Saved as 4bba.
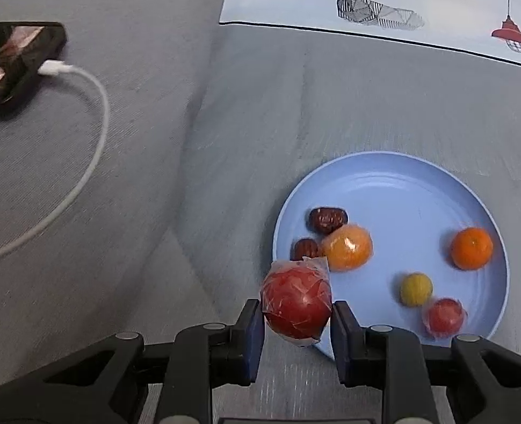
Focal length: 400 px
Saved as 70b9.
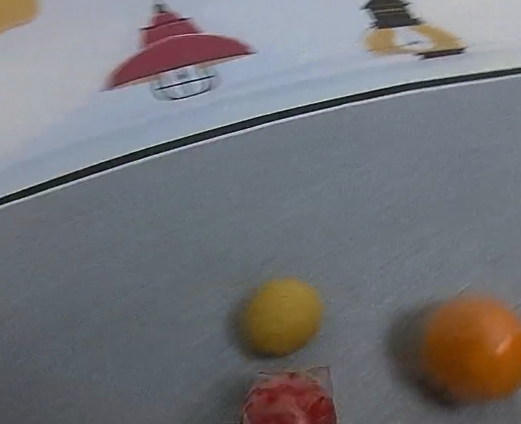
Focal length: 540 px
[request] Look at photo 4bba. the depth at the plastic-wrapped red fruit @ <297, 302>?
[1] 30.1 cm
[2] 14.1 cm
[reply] [2]
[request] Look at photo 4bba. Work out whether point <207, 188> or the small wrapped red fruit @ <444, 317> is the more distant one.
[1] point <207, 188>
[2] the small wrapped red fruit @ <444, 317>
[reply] [1]
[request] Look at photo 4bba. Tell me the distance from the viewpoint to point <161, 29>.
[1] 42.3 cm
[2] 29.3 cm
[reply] [2]
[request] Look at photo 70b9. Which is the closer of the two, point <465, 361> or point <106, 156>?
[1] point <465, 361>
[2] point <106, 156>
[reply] [1]
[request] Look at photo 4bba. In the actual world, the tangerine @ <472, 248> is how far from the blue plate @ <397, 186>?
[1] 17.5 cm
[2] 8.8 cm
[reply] [2]
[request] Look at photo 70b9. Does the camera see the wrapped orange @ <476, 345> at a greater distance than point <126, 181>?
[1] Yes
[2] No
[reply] [2]
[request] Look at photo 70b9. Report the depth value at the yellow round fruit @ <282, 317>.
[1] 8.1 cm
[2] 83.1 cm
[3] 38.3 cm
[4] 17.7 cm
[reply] [4]
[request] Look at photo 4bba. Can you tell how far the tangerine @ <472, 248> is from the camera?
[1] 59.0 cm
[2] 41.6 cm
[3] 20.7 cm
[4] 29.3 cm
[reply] [4]
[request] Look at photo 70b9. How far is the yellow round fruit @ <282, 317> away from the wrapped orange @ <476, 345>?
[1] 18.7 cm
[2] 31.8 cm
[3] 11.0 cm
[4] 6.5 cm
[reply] [4]
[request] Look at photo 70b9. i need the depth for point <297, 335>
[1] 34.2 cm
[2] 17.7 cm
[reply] [2]
